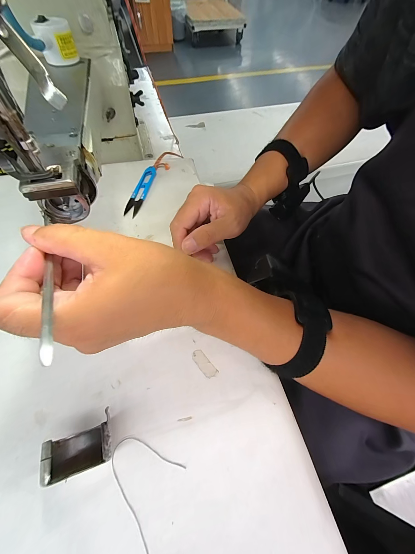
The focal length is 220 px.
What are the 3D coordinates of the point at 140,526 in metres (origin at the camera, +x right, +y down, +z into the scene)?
(-0.050, 0.188, 0.168)

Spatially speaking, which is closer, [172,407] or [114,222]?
[172,407]

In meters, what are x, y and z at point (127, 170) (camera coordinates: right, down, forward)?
(-0.134, -0.178, 0.373)

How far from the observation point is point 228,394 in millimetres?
215

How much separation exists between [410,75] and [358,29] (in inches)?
4.39

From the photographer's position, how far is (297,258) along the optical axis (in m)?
0.419

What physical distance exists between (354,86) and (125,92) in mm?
301

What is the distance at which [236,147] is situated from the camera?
803 millimetres

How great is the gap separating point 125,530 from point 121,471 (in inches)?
1.40

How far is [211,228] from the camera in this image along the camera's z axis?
0.788 feet

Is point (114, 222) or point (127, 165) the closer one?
point (114, 222)

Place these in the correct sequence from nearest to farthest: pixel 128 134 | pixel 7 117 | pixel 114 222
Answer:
pixel 7 117
pixel 114 222
pixel 128 134

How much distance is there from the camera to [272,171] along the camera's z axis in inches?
11.66

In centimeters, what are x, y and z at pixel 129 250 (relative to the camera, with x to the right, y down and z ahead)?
(-4.9, -1.7, 13.9)

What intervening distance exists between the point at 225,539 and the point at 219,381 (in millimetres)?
107

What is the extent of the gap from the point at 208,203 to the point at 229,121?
87.3 cm

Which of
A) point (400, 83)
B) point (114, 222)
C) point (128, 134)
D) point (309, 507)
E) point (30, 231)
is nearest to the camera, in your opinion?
point (30, 231)

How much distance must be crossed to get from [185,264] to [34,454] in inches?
8.23

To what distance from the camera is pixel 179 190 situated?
0.359 m

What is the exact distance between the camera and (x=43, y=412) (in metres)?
0.203

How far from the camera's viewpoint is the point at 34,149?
13.4cm

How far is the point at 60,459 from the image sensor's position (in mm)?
180
